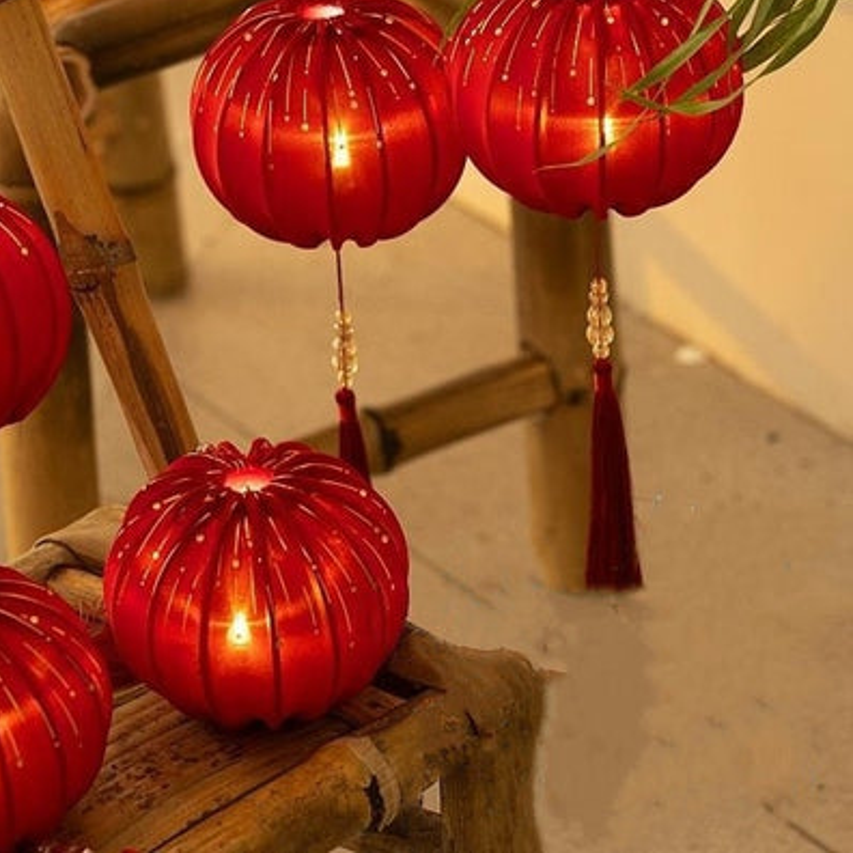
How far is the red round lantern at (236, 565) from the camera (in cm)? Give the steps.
Endpoints: (102, 582), (408, 582)
Actual size ≈ 14.2 cm
Size in pixels = 408 - 102 = 306 px
Focal length ≈ 4810 px
Distance = focal length * actual size / size in pixels = 4810 * 14.2 / 306 = 223.2 cm
